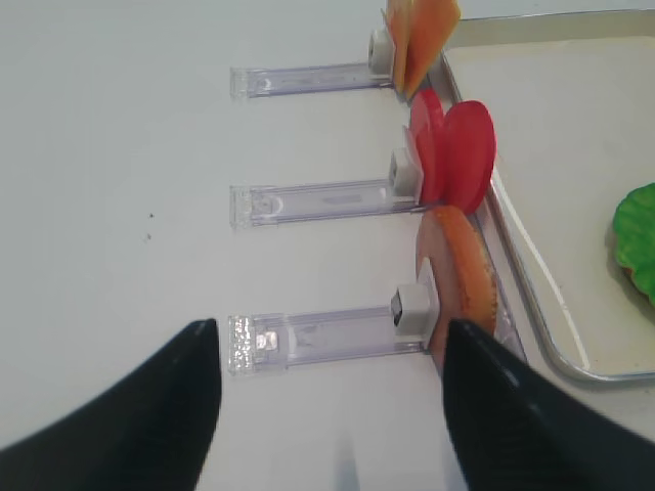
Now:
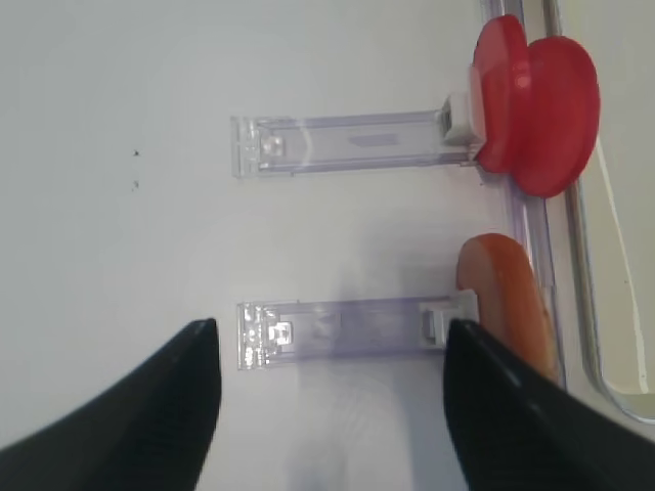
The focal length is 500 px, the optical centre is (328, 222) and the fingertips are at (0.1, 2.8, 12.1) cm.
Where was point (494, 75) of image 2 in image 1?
[423, 133]
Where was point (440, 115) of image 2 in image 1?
[390, 171]
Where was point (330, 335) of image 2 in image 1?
[312, 342]
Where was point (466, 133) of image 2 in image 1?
[408, 176]
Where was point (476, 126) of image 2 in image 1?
[414, 165]
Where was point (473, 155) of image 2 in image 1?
[418, 199]
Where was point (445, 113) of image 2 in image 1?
[393, 168]
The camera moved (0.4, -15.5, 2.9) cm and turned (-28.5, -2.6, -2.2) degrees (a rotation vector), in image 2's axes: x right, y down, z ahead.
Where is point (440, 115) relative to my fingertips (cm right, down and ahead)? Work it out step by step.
Same point in image 1: (390, 171)
Lens distortion: small
With the camera's turn undone = (390, 171) rotated by (28.5, 2.6, 2.2) degrees = (437, -117)
Disparity in y = -117 - 115 = -232 px
Pixels from centre = -117 - 222 = -339 px
Depth = (focal length * move down - pixels from centre * move ahead) / disparity = (500 * (-15.5) - (-339) * 2.9) / (-232) = (-7750 - (-983.1)) / (-232) = -6766.9 / (-232) = 29.2 cm
Right of the camera = (x - centre x) * depth / focal length = (440 - 328) * 29.2 / 500 = 6.5 cm
Down from the camera = (y - centre y) * depth / focal length = (115 - 222) * 29.2 / 500 = -6.2 cm
From the fingertips = (right, down, depth) - fingertips = (6.5, -6.2, 29.2) - (0.1, 2.8, 12.1) = (6.4, -9.0, 17.1) cm
If I closed now, would that point be between the fingertips? no
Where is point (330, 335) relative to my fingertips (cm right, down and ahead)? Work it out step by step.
Same point in image 1: (312, 342)
Lens distortion: small
With the camera's turn undone = (312, 342) rotated by (28.5, 2.6, 2.2) degrees = (335, 88)
Disparity in y = 88 - 335 = -247 px
Pixels from centre = 88 - 222 = -134 px
Depth = (focal length * move down - pixels from centre * move ahead) / disparity = (500 * (-15.5) - (-134) * 2.9) / (-247) = (-7750 - (-388.6)) / (-247) = -7361.4 / (-247) = 29.8 cm
Right of the camera = (x - centre x) * depth / focal length = (330 - 328) * 29.8 / 500 = 0.1 cm
Down from the camera = (y - centre y) * depth / focal length = (335 - 222) * 29.8 / 500 = 6.7 cm
From the fingertips = (right, down, depth) - fingertips = (0.1, 6.7, 29.8) - (0.1, 2.8, 12.1) = (0.0, 3.9, 17.7) cm
If I closed now, would that point be between the fingertips? no
